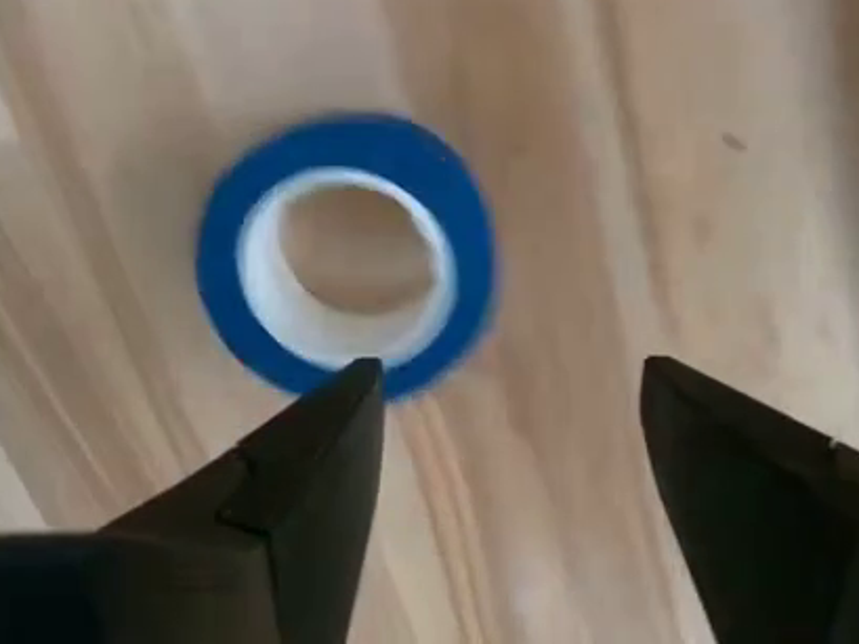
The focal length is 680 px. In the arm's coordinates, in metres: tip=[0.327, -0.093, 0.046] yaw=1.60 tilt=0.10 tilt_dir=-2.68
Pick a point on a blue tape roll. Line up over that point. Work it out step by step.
Blue tape roll: at (345, 254)
Going straight down, the gripper lands at: (511, 278)
Error right in the image: about -0.041 m
Error up in the image: about 0.006 m
Image right, in the arm's axes = (cos(yaw), sin(yaw)) = (cos(1.60), sin(1.60)) = (-0.029, 1.000)
Image up, in the arm's axes = (-sin(yaw), cos(yaw)) = (-1.000, -0.029)
Move = error right * image right + error up * image up = -0.041 * (-0.029, 1.000) + 0.006 * (-1.000, -0.029) = (-0.005, -0.041) m
New position = tip + move = (0.327, -0.093) + (-0.005, -0.041) = (0.322, -0.134) m
Distance to move = sqrt((-0.005)^2 + (-0.041)^2) = 0.041 m
Lined up before the move (within 0.02 m)? 0.041 >= 0.02, so no
